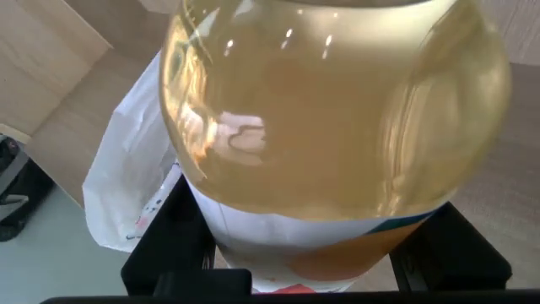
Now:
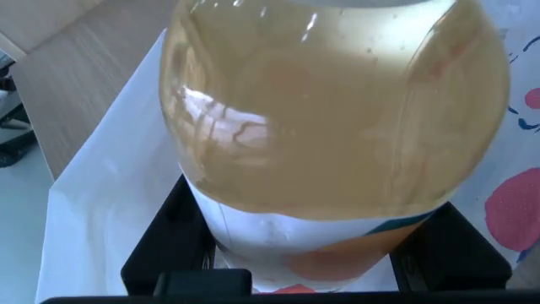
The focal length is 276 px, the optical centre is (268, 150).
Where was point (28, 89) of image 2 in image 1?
[42, 160]
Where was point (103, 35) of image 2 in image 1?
[79, 114]
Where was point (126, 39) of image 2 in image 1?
[95, 114]
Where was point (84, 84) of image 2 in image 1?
[77, 148]
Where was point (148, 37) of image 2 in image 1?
[108, 110]
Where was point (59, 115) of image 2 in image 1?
[68, 169]
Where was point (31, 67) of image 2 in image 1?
[39, 147]
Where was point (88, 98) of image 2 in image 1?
[82, 155]
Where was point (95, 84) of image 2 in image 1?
[84, 146]
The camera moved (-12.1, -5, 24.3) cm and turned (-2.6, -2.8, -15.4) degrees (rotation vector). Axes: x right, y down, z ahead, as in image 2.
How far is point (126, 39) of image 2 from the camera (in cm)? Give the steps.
Same point in image 1: (95, 114)
Lens distortion: small
Without the rotation = (95, 114) rotated by (2.6, 2.8, 15.4) degrees = (128, 60)
Shift in y = 60 − 39 = 21 px
Pixels from centre = 60 − 150 = -90 px
Depth = (focal length × move down − pixels from centre × move ahead) ÷ shift = (276 × (-5) − (-90) × 24.3) ÷ 21 = (-1380 − (-2187)) ÷ 21 = 807 ÷ 21 = 38.4 cm
